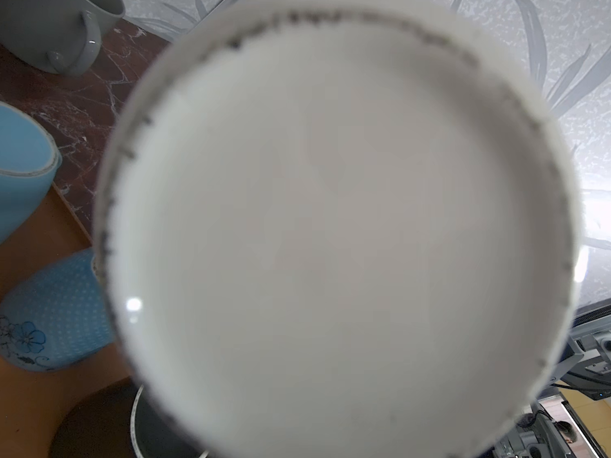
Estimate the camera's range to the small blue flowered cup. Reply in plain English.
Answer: Maybe 20.1 centimeters.
